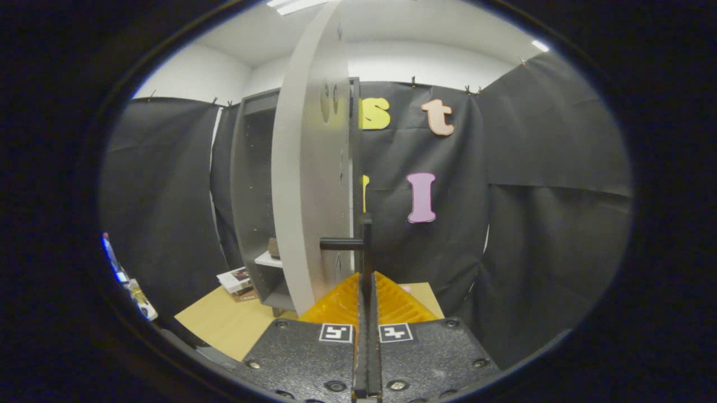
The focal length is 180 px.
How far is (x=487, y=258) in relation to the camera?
997 millimetres

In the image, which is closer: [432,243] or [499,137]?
[499,137]

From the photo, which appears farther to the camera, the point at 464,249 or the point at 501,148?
the point at 464,249

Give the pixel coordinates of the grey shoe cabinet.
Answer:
(252, 184)

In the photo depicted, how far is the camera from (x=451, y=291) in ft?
3.751

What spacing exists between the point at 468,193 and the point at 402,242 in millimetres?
542

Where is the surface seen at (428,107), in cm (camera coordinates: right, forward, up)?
(39.8, 91.5, 71.9)

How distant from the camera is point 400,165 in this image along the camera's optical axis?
39.65 inches

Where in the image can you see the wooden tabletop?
(224, 322)

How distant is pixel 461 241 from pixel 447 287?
0.426 m

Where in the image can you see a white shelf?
(266, 259)

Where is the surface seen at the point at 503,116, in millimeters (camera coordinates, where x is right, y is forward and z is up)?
(790, 671, 599)

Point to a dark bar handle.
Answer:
(367, 235)

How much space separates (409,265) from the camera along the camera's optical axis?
1.130 meters

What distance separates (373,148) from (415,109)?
39.7cm

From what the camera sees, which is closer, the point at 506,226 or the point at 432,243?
the point at 506,226

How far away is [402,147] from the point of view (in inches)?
38.80

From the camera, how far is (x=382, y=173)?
1027 mm

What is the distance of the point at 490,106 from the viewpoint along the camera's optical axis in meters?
0.734

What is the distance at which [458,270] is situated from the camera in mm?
1108

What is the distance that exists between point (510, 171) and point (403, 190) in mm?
652
